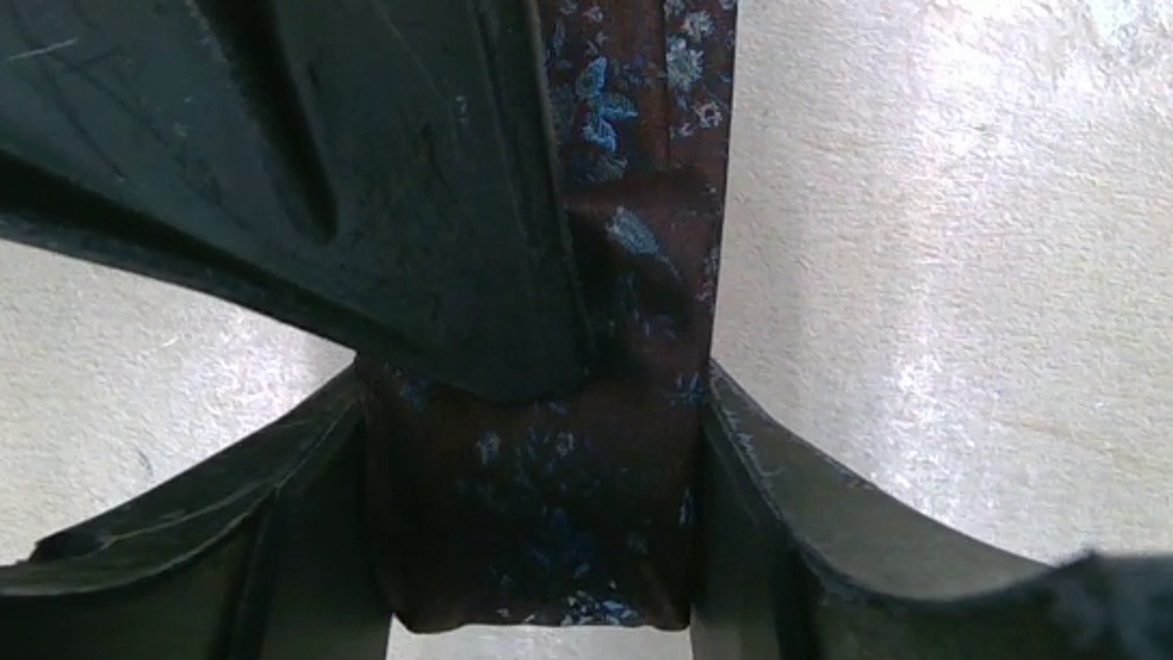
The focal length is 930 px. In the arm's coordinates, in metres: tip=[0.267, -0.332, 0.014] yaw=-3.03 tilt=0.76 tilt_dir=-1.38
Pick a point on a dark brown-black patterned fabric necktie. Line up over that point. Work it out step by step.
Dark brown-black patterned fabric necktie: at (529, 497)
Where the gripper would land: (543, 362)
Offset right in the image ≈ 0.002 m
Offset up in the image ≈ -0.009 m
Image right, in the arm's axes = (cos(yaw), sin(yaw)) = (cos(-3.03), sin(-3.03)) = (-0.994, -0.111)
Image up, in the arm's axes = (-sin(yaw), cos(yaw)) = (0.111, -0.994)
Move = offset right × image right + offset up × image up = 0.002 × (-0.994, -0.111) + (-0.009) × (0.111, -0.994) = (-0.003, 0.009) m
New position = tip + move = (0.267, -0.332) + (-0.003, 0.009) = (0.264, -0.323) m
Length of the move = √((-0.003)² + 0.009²) = 0.009 m
Lined up before the move (within 0.02 m)? 0.009 < 0.02, so yes
